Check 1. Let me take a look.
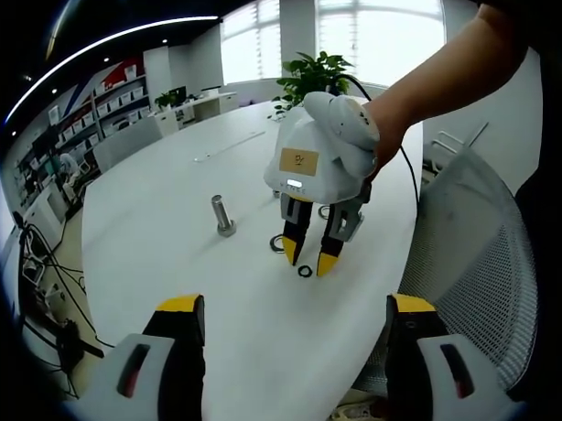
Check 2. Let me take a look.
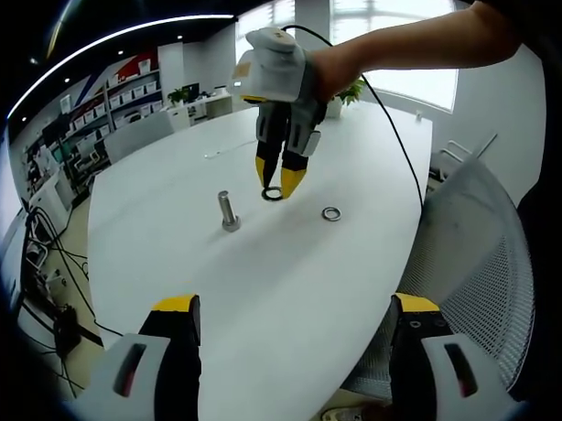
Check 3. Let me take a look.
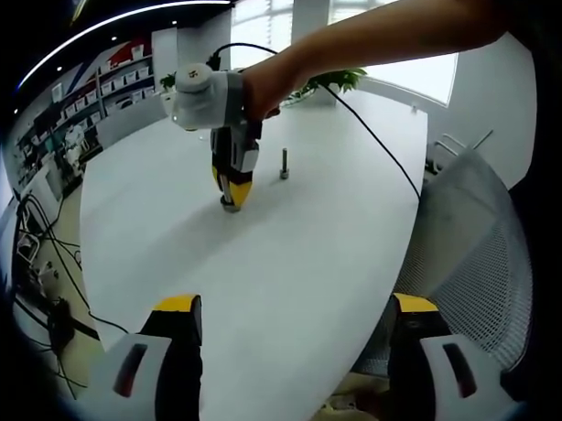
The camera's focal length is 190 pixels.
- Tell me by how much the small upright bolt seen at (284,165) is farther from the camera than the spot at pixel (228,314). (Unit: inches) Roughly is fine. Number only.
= 7
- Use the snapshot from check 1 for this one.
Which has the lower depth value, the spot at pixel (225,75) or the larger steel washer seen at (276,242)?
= larger steel washer seen at (276,242)
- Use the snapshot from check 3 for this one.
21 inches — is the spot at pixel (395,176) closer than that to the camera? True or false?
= True.
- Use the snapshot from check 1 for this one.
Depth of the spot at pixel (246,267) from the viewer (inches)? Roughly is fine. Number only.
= 10
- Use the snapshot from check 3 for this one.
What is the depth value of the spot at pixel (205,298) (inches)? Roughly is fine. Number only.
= 8
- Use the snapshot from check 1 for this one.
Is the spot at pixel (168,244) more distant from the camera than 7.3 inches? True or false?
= True.
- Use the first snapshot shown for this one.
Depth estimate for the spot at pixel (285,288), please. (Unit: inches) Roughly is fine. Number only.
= 9
